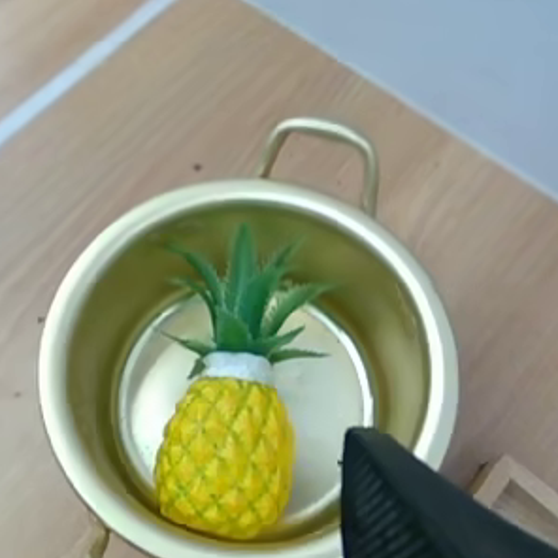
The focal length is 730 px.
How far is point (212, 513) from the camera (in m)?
0.269
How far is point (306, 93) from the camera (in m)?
0.440
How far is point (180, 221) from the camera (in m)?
0.323
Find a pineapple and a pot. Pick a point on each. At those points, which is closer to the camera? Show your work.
Pineapple: pixel (223, 468), depth ≈ 27.5 cm
Pot: pixel (110, 374), depth ≈ 33.7 cm
Depths: 27.5 < 33.7
Answer: pineapple
